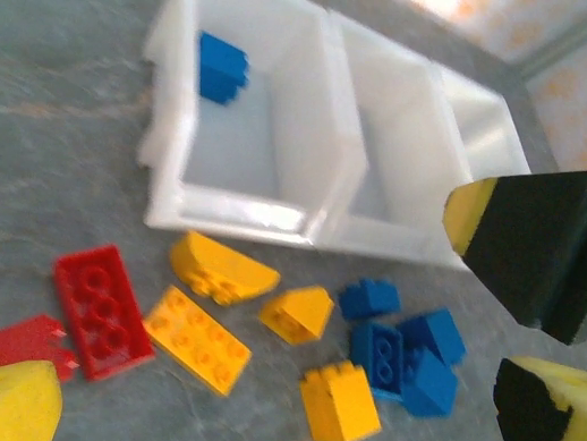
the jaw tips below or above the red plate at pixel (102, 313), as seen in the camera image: below
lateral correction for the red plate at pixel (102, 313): left
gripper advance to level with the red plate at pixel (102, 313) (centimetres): 11.6
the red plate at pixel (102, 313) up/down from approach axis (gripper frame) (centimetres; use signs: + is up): -7.4
